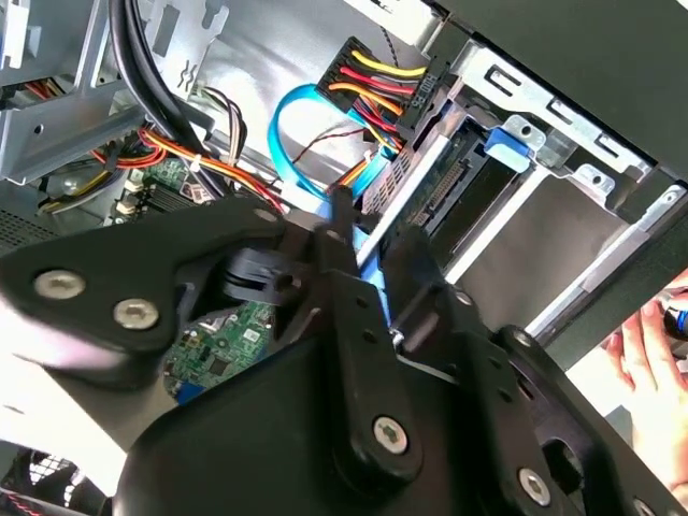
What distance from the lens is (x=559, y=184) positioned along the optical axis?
0.820ft

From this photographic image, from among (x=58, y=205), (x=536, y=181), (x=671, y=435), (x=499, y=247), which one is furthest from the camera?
(x=671, y=435)

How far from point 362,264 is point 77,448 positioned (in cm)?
14.4

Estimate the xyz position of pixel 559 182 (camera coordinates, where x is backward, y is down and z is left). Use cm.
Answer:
(-25.1, -4.4, -12.9)

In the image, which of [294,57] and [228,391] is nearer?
[228,391]

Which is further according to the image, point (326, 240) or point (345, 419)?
point (326, 240)

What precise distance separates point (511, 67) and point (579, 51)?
0.065ft

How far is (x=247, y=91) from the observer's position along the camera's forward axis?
0.988 feet

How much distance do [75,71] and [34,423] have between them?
285 mm

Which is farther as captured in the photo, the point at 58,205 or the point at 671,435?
the point at 671,435

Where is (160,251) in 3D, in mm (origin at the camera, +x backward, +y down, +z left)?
(-82, -1, 35)

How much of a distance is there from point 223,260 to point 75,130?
169 millimetres

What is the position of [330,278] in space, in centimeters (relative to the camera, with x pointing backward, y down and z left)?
(-9.5, 0.5, 0.3)

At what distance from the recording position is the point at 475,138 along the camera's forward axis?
0.163 meters

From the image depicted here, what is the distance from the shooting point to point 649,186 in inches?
5.98

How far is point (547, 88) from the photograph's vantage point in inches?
5.37

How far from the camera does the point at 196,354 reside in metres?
0.405

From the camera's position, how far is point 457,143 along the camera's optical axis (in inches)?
6.71

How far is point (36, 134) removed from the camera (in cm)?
18.2

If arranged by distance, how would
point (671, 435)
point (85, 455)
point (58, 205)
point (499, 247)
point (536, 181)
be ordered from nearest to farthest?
1. point (85, 455)
2. point (536, 181)
3. point (499, 247)
4. point (58, 205)
5. point (671, 435)

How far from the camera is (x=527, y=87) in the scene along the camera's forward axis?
0.136m

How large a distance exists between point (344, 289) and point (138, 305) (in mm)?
42

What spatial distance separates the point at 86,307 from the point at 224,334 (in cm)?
34.1
